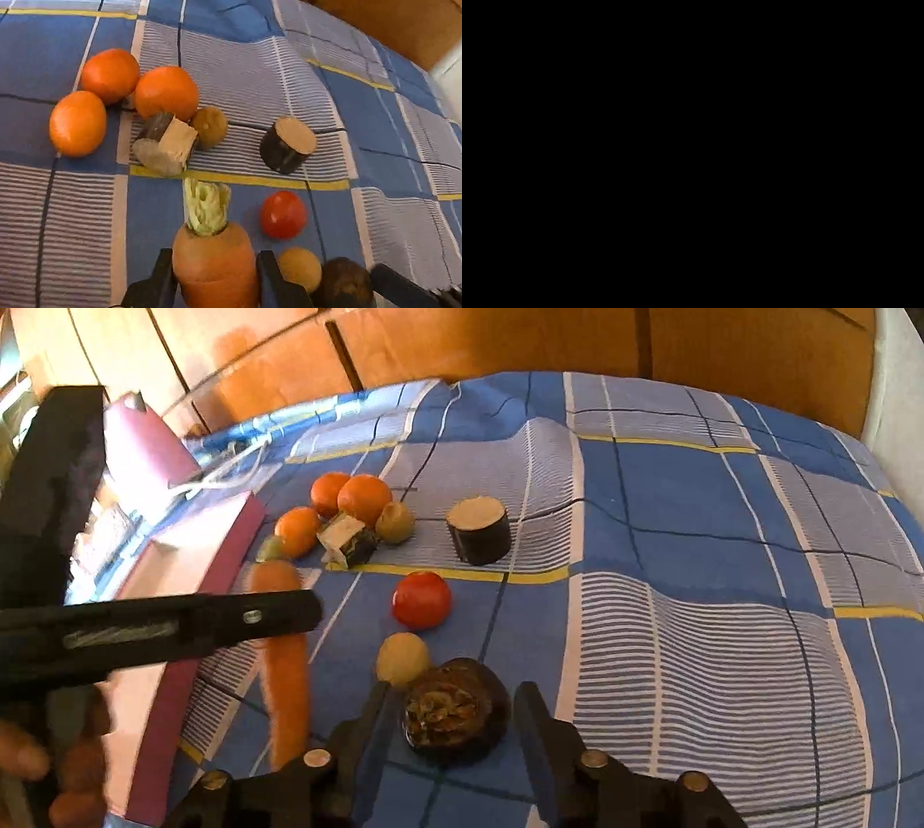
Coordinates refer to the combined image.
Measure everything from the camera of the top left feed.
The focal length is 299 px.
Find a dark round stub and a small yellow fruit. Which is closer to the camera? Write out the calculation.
Dark round stub: at (288, 145), depth ≈ 19.1 cm
Small yellow fruit: at (299, 268), depth ≈ 15.8 cm
Compare the depths: 15.8 < 19.1
Closer: small yellow fruit
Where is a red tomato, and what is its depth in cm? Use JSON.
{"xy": [283, 215], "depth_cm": 17.1}
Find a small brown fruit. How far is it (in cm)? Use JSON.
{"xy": [209, 126], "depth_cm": 18.4}
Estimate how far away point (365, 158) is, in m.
0.257
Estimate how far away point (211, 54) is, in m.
0.249
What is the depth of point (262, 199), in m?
0.196
